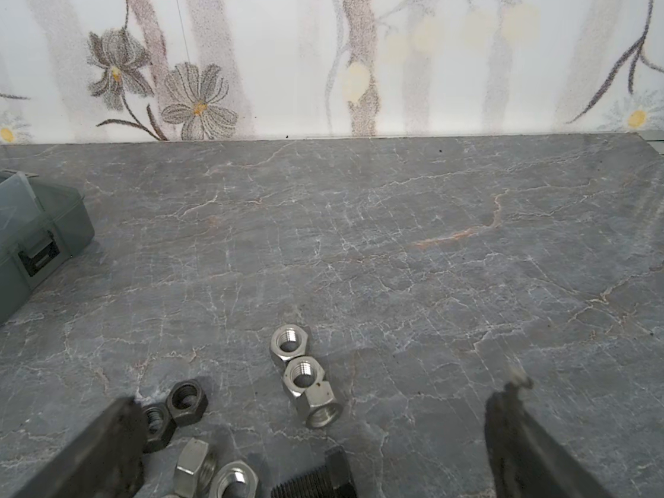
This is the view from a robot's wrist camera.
Sideways, where's the black bolt at (314, 493) compared to the fingertips?

About 0.4 cm right, I think.

What depth does the camera see the black bolt at (314, 493) at?

Its depth is about 19.5 cm.

How far is the black bolt at (314, 493) from the tool's pointing line, up or down, in the wrist camera image?

Move 12.0 cm down.

